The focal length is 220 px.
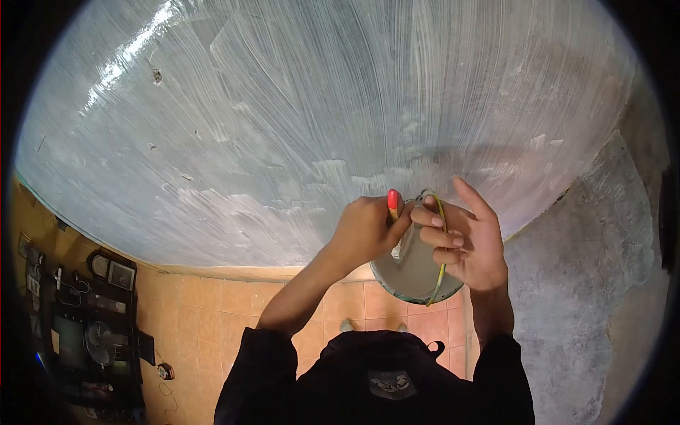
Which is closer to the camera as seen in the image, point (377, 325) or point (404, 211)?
point (404, 211)

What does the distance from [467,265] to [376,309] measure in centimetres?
133.8

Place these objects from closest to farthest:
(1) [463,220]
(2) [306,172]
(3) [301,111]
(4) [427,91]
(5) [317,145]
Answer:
(1) [463,220], (4) [427,91], (3) [301,111], (5) [317,145], (2) [306,172]

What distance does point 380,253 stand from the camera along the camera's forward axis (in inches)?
11.07

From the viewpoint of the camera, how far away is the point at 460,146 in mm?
361

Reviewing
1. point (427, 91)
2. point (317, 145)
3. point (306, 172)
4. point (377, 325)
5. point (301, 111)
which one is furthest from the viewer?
point (377, 325)

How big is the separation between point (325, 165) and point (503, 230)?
0.819m

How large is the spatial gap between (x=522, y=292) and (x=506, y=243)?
0.255 m

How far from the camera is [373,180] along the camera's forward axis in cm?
47.3

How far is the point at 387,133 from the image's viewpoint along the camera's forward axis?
0.345 metres

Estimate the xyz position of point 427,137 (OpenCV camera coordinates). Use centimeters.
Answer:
(14.8, -14.6, 34.8)

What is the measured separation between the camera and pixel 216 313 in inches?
58.02

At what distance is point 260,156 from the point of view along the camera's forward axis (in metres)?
0.388

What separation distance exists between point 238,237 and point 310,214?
1.141 feet

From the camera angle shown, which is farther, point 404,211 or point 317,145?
point 317,145

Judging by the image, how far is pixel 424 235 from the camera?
9.12 inches

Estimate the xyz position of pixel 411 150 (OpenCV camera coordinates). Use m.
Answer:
(0.128, -0.129, 0.384)

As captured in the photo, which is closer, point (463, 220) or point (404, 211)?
point (463, 220)

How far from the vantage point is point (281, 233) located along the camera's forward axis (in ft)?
2.406

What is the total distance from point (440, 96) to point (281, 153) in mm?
293

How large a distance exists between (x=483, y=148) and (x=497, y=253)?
0.863 feet

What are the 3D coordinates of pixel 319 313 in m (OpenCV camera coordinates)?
(-0.178, 0.676, 1.454)

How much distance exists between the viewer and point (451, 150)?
37.4cm
